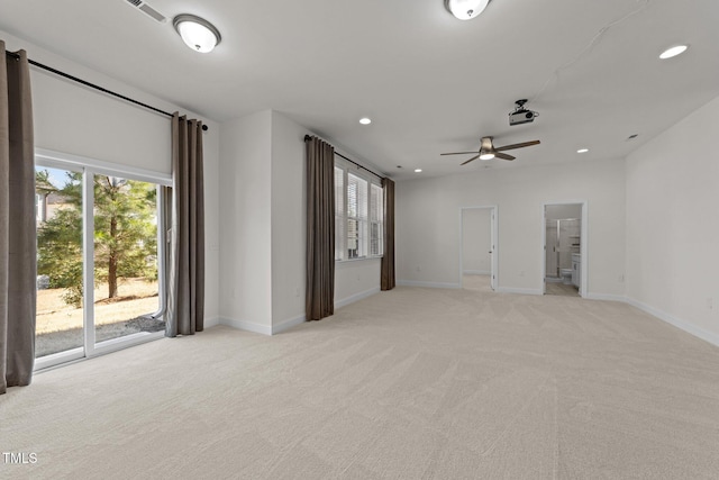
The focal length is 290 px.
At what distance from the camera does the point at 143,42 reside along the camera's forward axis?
7.79ft

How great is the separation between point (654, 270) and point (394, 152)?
182 inches

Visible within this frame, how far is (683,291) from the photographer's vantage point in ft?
12.6

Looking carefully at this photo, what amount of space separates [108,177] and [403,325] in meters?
3.99

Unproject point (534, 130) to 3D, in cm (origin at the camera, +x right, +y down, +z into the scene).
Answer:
(263, -164, 434)

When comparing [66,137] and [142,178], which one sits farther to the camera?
[142,178]

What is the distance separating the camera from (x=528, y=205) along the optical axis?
6543 millimetres

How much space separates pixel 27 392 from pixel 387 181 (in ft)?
20.6

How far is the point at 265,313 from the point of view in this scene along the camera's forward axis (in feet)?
12.1

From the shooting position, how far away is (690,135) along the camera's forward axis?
3750 millimetres

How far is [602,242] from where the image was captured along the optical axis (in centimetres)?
587

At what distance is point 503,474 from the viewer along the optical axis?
1460mm

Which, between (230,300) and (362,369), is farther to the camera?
(230,300)

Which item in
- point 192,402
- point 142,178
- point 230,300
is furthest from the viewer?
point 230,300

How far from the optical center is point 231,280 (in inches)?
157

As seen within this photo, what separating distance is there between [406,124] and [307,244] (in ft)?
7.35

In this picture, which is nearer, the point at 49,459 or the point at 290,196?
the point at 49,459

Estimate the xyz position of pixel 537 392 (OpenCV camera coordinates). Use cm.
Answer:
(139, 119, 224)

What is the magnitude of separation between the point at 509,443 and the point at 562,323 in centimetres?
318

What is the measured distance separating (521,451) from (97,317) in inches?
179

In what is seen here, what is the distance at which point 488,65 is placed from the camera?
8.77ft

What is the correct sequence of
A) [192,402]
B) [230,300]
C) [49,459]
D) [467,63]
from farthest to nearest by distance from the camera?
[230,300], [467,63], [192,402], [49,459]

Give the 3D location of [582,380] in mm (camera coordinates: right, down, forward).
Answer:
(1883, 1186, 2436)
